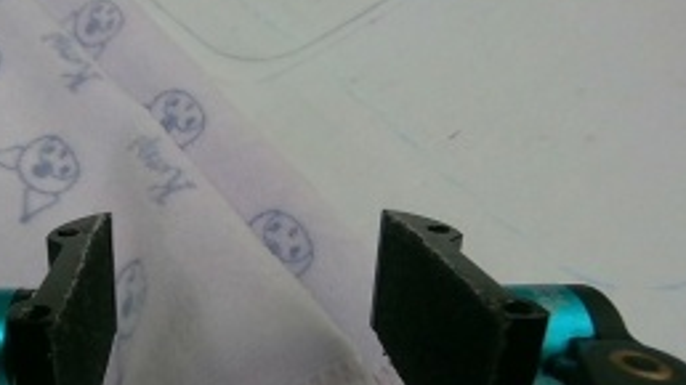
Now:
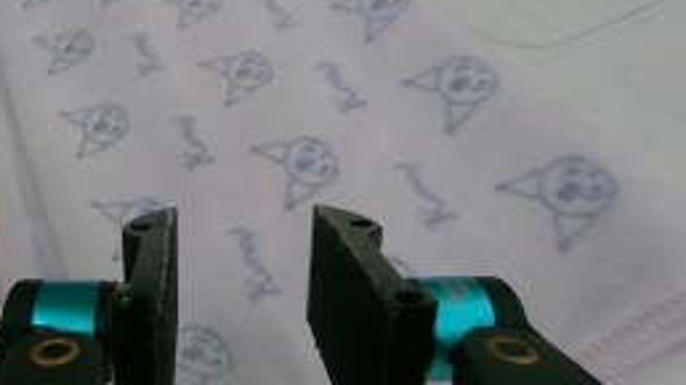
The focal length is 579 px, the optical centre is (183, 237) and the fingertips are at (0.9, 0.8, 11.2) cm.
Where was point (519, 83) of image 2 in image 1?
[228, 122]
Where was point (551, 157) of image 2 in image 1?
[255, 209]
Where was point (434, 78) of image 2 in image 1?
[147, 113]
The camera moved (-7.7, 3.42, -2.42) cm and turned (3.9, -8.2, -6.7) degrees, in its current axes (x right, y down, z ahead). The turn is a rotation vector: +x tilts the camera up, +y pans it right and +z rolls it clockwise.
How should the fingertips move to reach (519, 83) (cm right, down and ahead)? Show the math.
In image 1: (228, 122)
Lens distortion: small
Corrected for the turn = (228, 122) rotated by (-3.9, 8.2, 6.7) degrees = (323, 171)
Parallax in x = 323 - 519 = -196 px
Pixels from centre = 323 - 183 = 140 px
Depth = (focal length × move right - pixels from centre × move ahead) / parallax = (579 × (-7.7) - 140 × (-2.42)) / (-196) = (-4458.3 - (-338.8)) / (-196) = -4119.5 / (-196) = 21.0 cm
Right of the camera ≈ 12.3 cm
Down from the camera ≈ -5.7 cm
From the fingertips = (right, down, depth) - fingertips = (12.3, -5.7, 21.0) - (0.9, 0.8, 11.2) = (11.4, -6.5, 9.8) cm
Would closing now pinch that exact spot? no
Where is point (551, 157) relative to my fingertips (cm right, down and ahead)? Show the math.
In image 1: (255, 209)
Lens distortion: small
Corrected for the turn = (255, 209) rotated by (-3.9, 8.2, 6.7) degrees = (342, 262)
Parallax in x = 342 - 551 = -209 px
Pixels from centre = 342 - 183 = 159 px
Depth = (focal length × move right - pixels from centre × move ahead) / parallax = (579 × (-7.7) - 159 × (-2.42)) / (-209) = (-4458.3 - (-384.78)) / (-209) = -4073.52 / (-209) = 19.5 cm
Right of the camera = (x - centre x) × depth / focal length = (551 - 183) × 19.5 / 579 = 12.4 cm
Down from the camera = (y - centre y) × depth / focal length = (157 - 237) × 19.5 / 579 = -2.7 cm
From the fingertips = (right, down, depth) - fingertips = (12.4, -2.7, 19.5) - (0.9, 0.8, 11.2) = (11.5, -3.5, 8.3) cm
Would closing now pinch that exact spot? no
